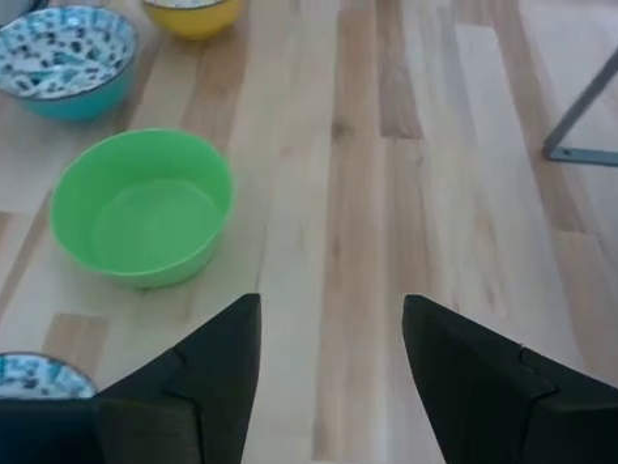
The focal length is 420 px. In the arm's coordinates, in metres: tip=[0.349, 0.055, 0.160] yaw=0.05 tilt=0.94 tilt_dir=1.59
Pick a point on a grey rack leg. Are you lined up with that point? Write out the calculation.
Grey rack leg: at (561, 154)
Where the gripper would land if lowered vertically: (298, 427)
Offset right in the picture ≈ 0.231 m
Offset up in the picture ≈ 0.220 m
Picture right, in the arm's axes = (cos(yaw), sin(yaw)) = (cos(0.05), sin(0.05)) = (0.999, 0.050)
Picture up, in the arm's axes = (-sin(yaw), cos(yaw)) = (-0.050, 0.999)
Move = offset right × picture right + offset up × picture up = 0.231 × (0.999, 0.050) + 0.220 × (-0.050, 0.999) = (0.220, 0.231) m
Goal = tip + move = (0.349, 0.055) + (0.220, 0.231) = (0.569, 0.286) m
Length of the move = √(0.220² + 0.231²) = 0.319 m
Lined up (within 0.02 m)? 0.319 ≥ 0.02, so no
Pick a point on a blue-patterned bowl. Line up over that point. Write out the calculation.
Blue-patterned bowl: at (30, 377)
Where the gripper would land if lowered vertically: (298, 427)
Offset right in the picture ≈ -0.142 m
Offset up in the picture ≈ 0.016 m
Picture right, in the arm's axes = (cos(yaw), sin(yaw)) = (cos(0.05), sin(0.05)) = (0.999, 0.050)
Picture up, in the arm's axes = (-sin(yaw), cos(yaw)) = (-0.050, 0.999)
Move = offset right × picture right + offset up × picture up = -0.142 × (0.999, 0.050) + 0.016 × (-0.050, 0.999) = (-0.143, 0.009) m
Goal = tip + move = (0.349, 0.055) + (-0.143, 0.009) = (0.206, 0.064) m
Length of the move = √((-0.143)² + 0.009²) = 0.143 m
Lined up already (within 0.02 m)? 0.143 ≥ 0.02, so no
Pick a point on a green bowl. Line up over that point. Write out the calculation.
Green bowl: at (143, 191)
Where the gripper would land if lowered vertically: (298, 427)
Offset right in the picture ≈ -0.121 m
Offset up in the picture ≈ 0.168 m
Picture right, in the arm's axes = (cos(yaw), sin(yaw)) = (cos(0.05), sin(0.05)) = (0.999, 0.050)
Picture up, in the arm's axes = (-sin(yaw), cos(yaw)) = (-0.050, 0.999)
Move = offset right × picture right + offset up × picture up = -0.121 × (0.999, 0.050) + 0.168 × (-0.050, 0.999) = (-0.129, 0.162) m
Goal = tip + move = (0.349, 0.055) + (-0.129, 0.162) = (0.220, 0.217) m
Length of the move = √((-0.129)² + 0.162²) = 0.207 m
Lined up already (within 0.02 m)? 0.207 ≥ 0.02, so no
